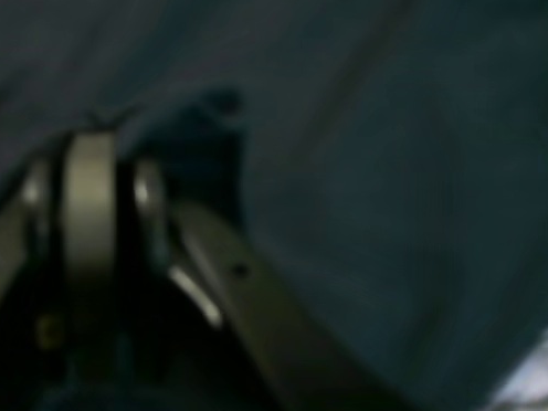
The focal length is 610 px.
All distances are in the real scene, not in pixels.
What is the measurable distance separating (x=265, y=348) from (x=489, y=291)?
0.194 m

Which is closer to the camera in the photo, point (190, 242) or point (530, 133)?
point (190, 242)

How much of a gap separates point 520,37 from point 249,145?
11.7 cm

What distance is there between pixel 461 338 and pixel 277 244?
0.238 ft

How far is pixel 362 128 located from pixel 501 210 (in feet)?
0.191

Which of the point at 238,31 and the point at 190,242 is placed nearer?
the point at 190,242

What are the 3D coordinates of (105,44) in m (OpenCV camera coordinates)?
(-0.069, -0.067, 0.243)

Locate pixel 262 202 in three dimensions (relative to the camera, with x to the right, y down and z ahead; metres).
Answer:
(-0.006, -0.001, 0.235)

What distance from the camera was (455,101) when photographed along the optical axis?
0.261 meters

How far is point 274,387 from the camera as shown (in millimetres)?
63

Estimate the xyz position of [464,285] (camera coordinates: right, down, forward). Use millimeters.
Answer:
(66, 29, 245)

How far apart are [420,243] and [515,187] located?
42mm

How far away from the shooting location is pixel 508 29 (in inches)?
10.73

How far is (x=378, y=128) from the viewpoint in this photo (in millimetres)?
252

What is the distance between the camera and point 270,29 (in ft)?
0.840

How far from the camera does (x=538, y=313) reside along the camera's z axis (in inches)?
9.77

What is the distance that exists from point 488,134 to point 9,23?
19.6 cm

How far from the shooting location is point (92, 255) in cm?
8.9

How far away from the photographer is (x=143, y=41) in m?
0.246

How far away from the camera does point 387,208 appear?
0.246 metres
